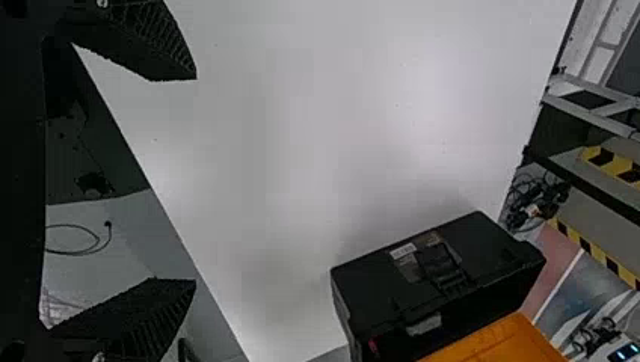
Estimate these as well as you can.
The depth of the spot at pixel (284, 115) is 38.3 cm.
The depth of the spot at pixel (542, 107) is 175.7 cm.
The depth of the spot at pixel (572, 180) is 152.7 cm.
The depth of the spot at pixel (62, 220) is 115.5 cm.
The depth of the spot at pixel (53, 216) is 113.3 cm.
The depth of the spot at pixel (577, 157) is 222.2 cm.
